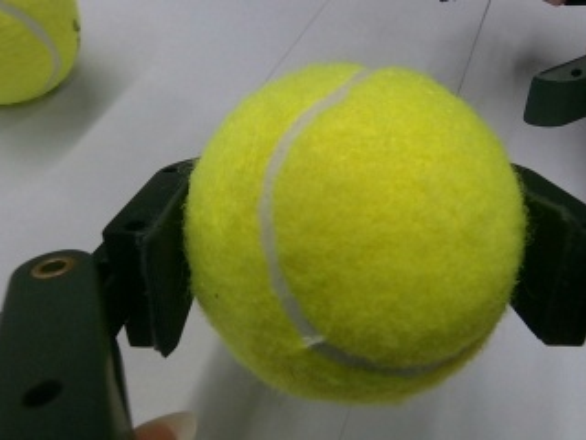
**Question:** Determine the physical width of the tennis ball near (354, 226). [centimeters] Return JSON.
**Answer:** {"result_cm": 6.7}

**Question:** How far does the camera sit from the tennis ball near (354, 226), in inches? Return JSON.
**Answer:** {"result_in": 2.6}

